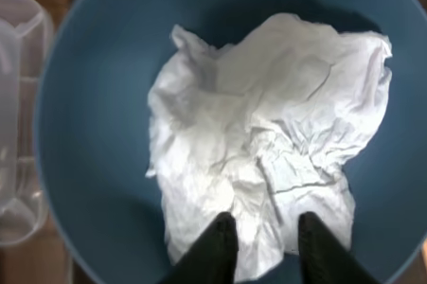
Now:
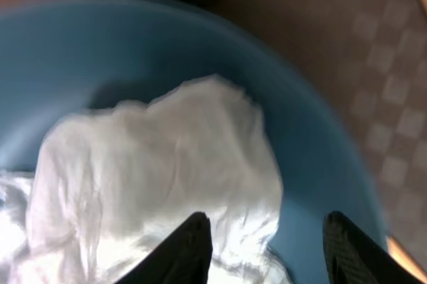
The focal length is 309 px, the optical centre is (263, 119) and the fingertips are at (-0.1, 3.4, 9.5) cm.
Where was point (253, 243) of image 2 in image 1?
[337, 156]
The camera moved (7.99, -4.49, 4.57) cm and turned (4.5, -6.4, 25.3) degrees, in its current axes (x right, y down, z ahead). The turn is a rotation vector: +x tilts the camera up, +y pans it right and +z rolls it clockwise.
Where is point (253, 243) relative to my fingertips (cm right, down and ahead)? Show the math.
In image 1: (337, 156)
Lens distortion: small
Corrected for the turn = (337, 156) rotated by (-4.5, 6.4, -25.3) degrees = (389, 137)
Disparity in x = 389 - 253 = 136 px
Pixels from centre = 389 - 263 = 126 px
Depth = (focal length * move right - pixels from centre * move ahead) / disparity = (309 * 7.99 - 126 * 4.57) / 136 = (2468.91 - 575.82) / 136 = 1893.09 / 136 = 13.9 cm
Right of the camera = (x - centre x) * depth / focal length = (253 - 263) * 13.9 / 309 = -0.4 cm
Down from the camera = (y - centre y) * depth / focal length = (243 - 119) * 13.9 / 309 = 5.6 cm
Offset = (right, down, depth) - fingertips = (-0.4, 5.6, 13.9) - (-0.1, 3.4, 9.5) = (-0.3, 2.2, 4.4) cm
Would the fingertips close on that exact spot? no
